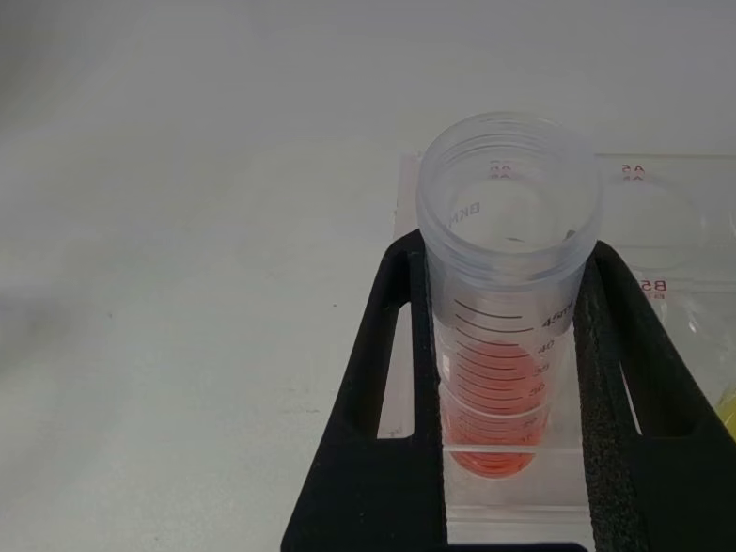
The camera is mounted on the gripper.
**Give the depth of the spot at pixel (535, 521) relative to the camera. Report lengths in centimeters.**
18.0

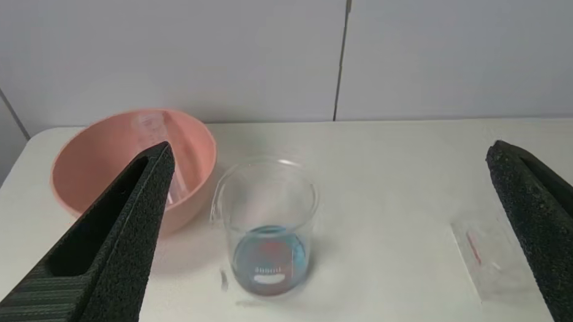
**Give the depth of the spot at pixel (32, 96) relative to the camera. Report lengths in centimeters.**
48.4

